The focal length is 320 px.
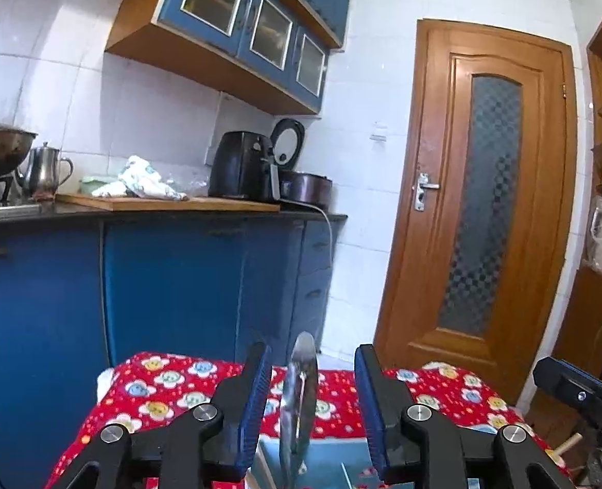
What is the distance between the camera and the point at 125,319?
1.988 ft

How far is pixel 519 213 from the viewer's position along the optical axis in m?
1.222

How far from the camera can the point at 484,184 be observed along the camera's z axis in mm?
1288

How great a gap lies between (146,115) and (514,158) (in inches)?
62.77

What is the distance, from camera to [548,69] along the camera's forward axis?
3.467 feet

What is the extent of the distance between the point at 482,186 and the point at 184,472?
5.080ft

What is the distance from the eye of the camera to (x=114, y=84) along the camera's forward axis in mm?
895

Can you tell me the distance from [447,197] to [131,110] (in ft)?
4.575

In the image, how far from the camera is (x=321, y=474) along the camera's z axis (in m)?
0.181

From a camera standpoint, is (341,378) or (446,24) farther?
(446,24)

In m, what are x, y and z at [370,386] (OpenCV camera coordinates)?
(0.021, 0.043, 0.089)

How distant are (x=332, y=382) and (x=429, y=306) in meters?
1.156

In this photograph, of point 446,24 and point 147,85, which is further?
point 446,24

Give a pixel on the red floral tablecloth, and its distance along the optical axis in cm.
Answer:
[169,389], 35.4 cm

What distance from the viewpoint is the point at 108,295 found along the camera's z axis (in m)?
0.562

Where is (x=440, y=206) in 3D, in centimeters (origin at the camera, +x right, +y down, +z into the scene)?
(64.8, -18.6, 138.3)

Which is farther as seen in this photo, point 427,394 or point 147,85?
point 147,85

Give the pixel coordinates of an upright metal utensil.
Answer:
[297, 397]

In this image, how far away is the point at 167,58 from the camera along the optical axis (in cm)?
94.7
